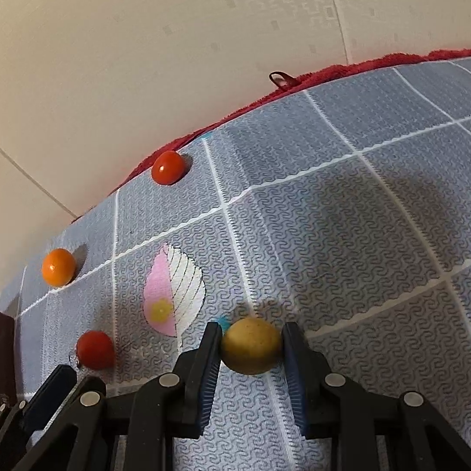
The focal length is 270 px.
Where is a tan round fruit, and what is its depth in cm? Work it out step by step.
Location: (250, 347)
Opposite edges: (251, 317), (251, 375)
Apparent span = 375 - 317 = 58 px
Real span ≈ 2.5 cm
Distance from the camera = focal length * real span / apparent span = 270 * 2.5 / 58 = 11.6 cm
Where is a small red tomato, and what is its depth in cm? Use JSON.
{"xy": [169, 168], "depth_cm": 21.0}
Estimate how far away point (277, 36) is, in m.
0.193
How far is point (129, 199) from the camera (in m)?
0.236
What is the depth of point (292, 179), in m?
0.176
